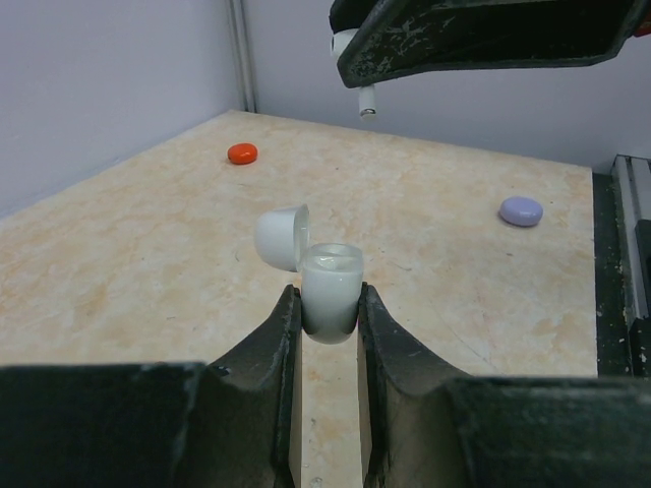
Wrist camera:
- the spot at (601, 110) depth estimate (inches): 23.9
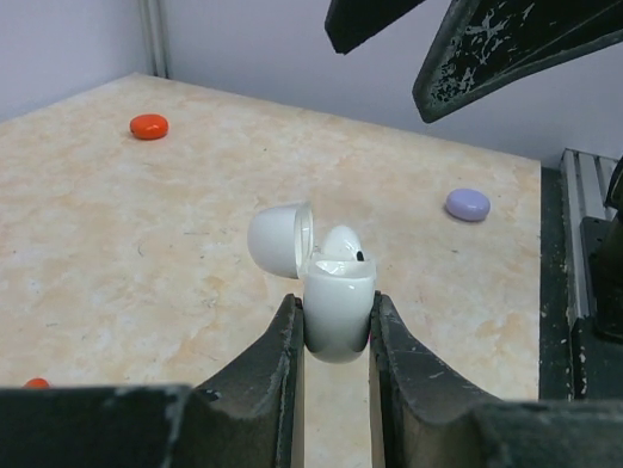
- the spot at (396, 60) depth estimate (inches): 28.2
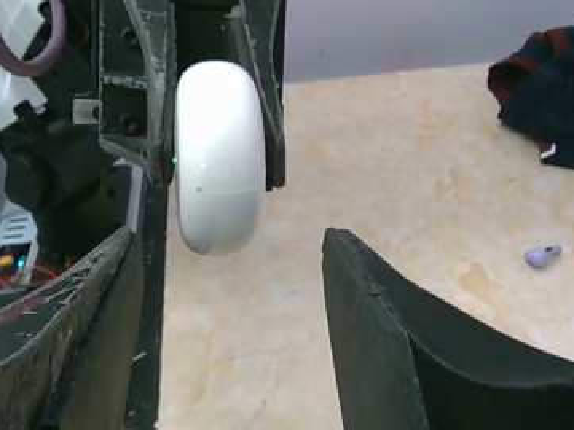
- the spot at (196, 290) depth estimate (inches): 19.7
